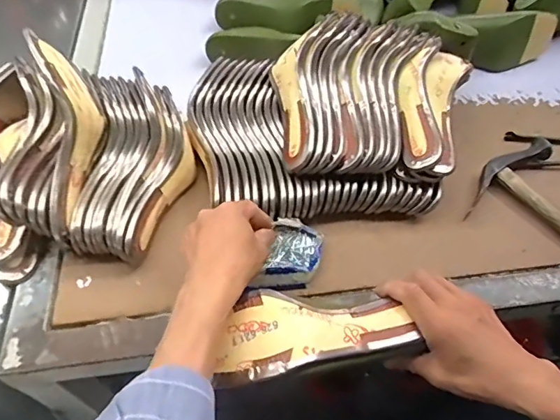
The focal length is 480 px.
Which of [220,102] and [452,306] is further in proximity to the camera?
[220,102]

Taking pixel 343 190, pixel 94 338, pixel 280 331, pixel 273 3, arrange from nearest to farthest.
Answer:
pixel 280 331
pixel 94 338
pixel 343 190
pixel 273 3

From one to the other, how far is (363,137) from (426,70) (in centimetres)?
12.4

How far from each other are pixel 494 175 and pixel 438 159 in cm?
9.4

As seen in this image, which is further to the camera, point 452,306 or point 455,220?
point 455,220

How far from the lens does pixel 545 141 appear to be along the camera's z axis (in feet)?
1.891

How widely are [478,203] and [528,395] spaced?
253 mm

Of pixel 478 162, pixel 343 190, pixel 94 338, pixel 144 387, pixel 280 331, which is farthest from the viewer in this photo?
pixel 478 162

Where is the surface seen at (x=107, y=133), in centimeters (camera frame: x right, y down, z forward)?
(-19.8, -8.8, 56.9)

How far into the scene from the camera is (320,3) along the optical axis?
0.693m

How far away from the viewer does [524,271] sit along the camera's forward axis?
19.83 inches

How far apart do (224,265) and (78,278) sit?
0.683ft

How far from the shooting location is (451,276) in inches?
19.98

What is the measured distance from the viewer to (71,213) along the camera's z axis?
0.525 meters

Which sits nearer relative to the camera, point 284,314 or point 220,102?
point 284,314

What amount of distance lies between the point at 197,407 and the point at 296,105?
13.83 inches

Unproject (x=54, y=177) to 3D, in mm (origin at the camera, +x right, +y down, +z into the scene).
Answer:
(-233, -34, 515)

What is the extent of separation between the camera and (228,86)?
0.595 meters

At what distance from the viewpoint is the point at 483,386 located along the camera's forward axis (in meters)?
0.375

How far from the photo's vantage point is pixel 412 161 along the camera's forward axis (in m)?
0.528

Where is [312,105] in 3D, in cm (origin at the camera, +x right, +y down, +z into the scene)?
(3.8, -12.1, 55.0)

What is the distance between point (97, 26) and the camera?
0.800 m

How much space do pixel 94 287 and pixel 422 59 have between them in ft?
1.490
